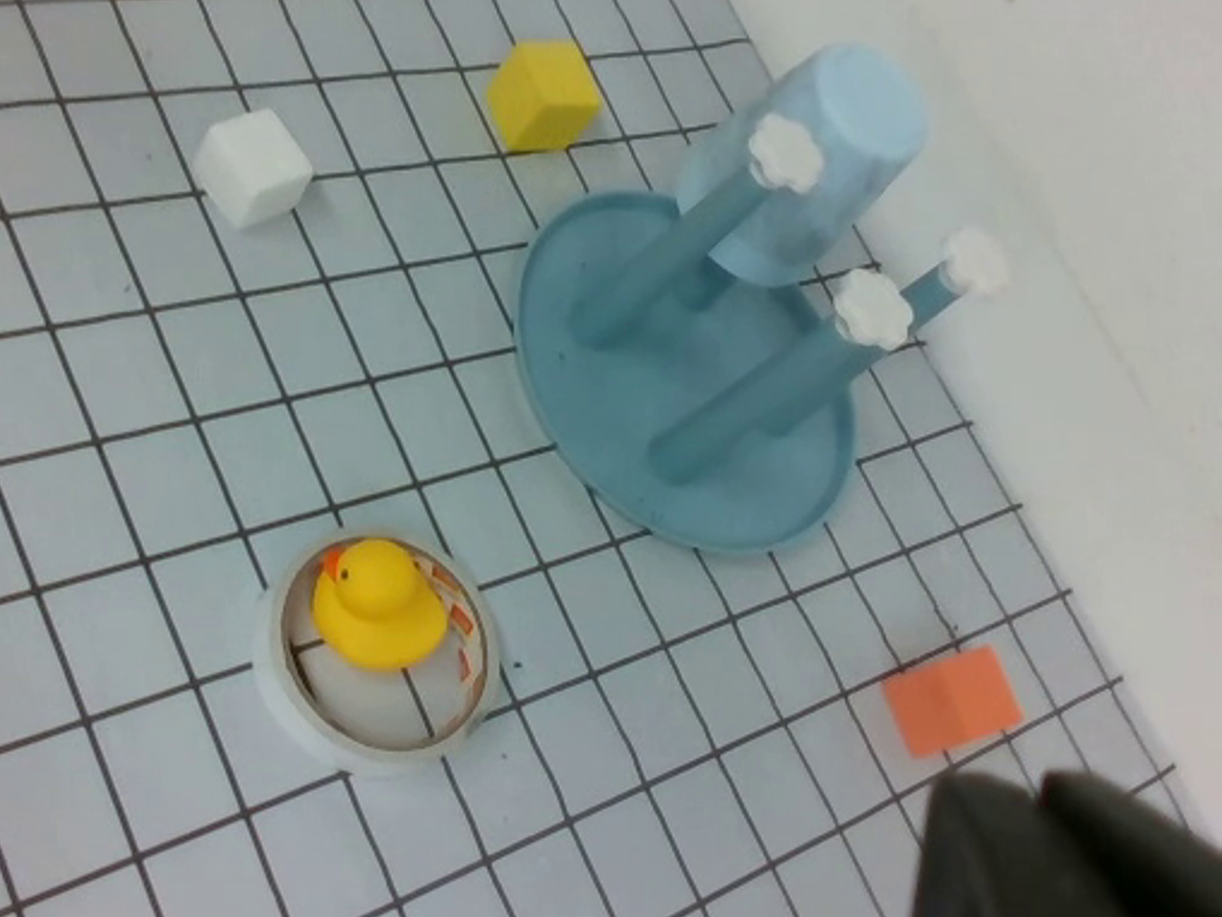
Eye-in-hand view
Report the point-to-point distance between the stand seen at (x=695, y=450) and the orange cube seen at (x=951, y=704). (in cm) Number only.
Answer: 15.8
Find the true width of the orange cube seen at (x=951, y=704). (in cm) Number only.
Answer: 5.2
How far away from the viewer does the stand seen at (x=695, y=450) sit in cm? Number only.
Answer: 62.2
